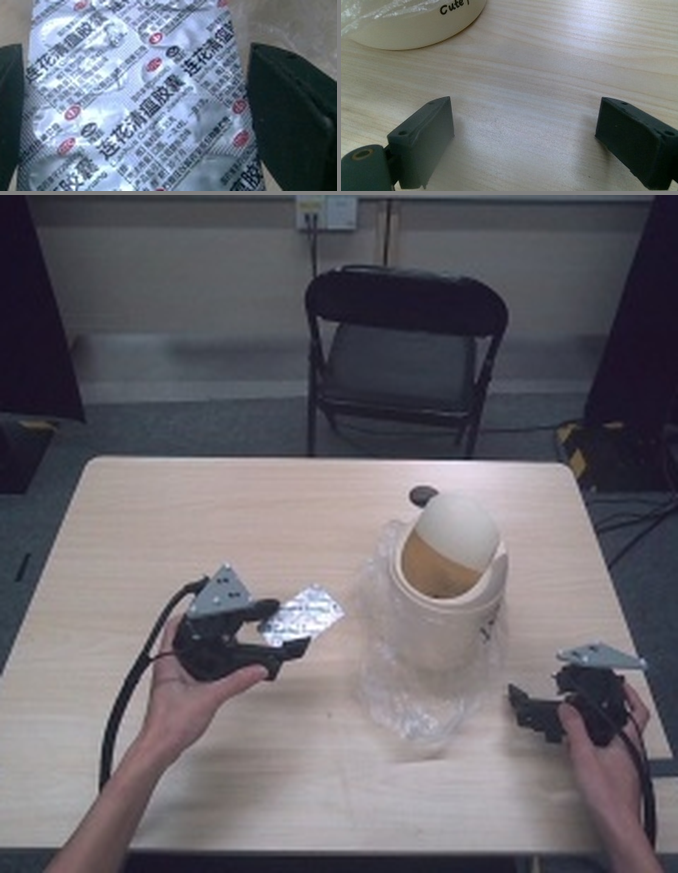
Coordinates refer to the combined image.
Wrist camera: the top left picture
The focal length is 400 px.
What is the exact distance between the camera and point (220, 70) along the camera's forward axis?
0.10 metres

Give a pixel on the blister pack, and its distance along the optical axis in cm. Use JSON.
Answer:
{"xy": [135, 76], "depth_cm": 9.7}

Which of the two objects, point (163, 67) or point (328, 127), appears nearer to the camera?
point (328, 127)

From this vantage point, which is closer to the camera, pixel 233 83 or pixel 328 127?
pixel 328 127

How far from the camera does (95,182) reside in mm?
87

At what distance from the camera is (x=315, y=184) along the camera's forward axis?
0.08 meters

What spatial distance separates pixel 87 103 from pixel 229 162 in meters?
0.03

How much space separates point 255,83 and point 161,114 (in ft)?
0.08

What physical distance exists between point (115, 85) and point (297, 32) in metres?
0.15

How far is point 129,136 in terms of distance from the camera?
0.302 ft

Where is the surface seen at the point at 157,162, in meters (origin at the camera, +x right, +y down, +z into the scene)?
(-0.003, 0.015, 0.091)

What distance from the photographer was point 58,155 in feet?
0.29

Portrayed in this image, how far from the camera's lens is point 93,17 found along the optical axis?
4.16 inches

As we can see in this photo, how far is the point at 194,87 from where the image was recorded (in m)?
0.10

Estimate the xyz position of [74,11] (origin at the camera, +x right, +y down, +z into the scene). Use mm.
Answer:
(-26, -23, 106)

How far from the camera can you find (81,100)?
0.09m
